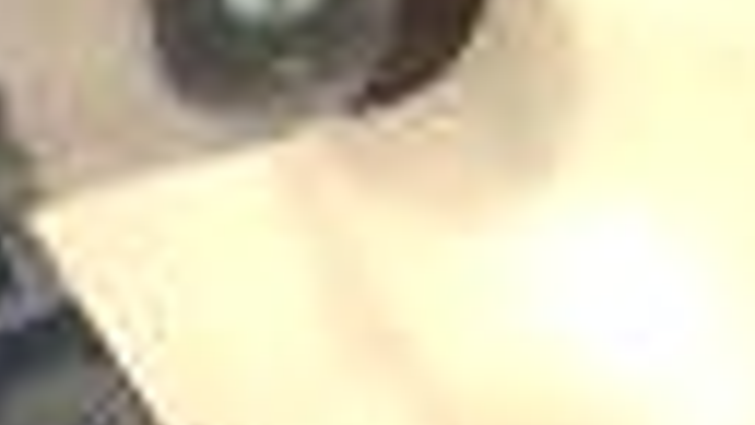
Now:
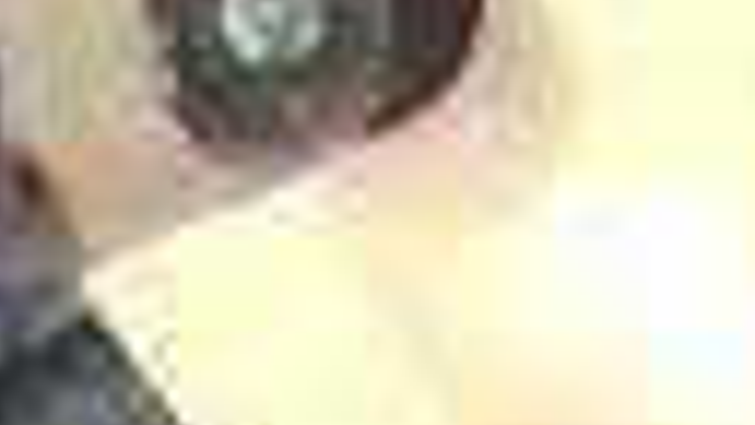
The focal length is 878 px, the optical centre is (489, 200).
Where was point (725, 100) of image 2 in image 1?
[729, 99]
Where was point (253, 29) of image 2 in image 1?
out of view
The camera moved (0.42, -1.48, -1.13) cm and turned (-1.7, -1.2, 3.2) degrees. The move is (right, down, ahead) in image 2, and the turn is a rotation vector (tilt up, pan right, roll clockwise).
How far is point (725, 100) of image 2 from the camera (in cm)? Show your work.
Match in image 1: (729, 99)
Lens distortion: small
Corrected for the turn = (729, 99) rotated by (1.7, 1.2, -3.2) degrees = (743, 58)
Disparity in y = 58 − 100 = -42 px
Pixels from centre = 58 − 200 = -142 px
Depth = (focal length × move down − pixels from centre × move ahead) / disparity = (878 × (-1.48) − (-142) × (-1.13)) / (-42) = (-1299.44 − 160.46) / (-42) = -1459.9 / (-42) = 34.8 cm
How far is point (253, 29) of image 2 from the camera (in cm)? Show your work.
Match in image 1: out of view, so can't triangulate
Estimated depth ≈ 21.9 cm
